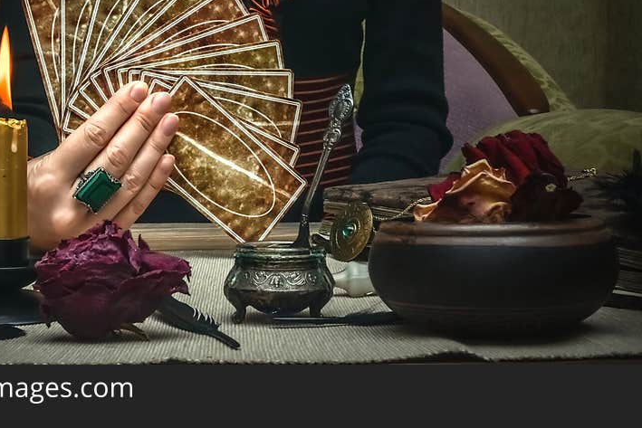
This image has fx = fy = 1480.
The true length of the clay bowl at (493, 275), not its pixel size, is 14.1 cm.
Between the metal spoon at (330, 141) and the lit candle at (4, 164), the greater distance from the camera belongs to the metal spoon.
